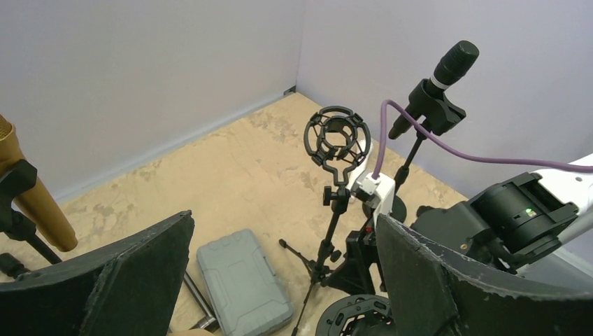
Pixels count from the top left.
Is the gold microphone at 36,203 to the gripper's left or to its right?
left
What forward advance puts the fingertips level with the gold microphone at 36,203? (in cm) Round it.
~13 cm
